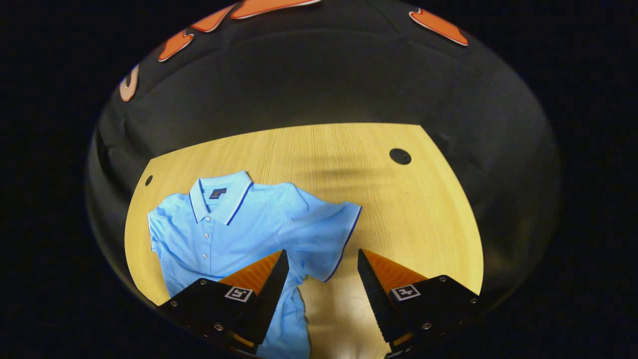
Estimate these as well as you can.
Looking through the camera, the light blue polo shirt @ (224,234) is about 233 mm away.
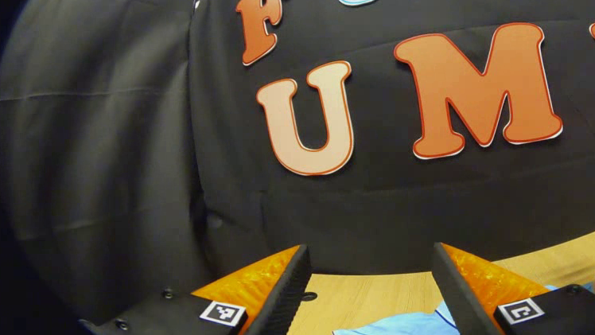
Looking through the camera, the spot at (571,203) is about 358 mm away.
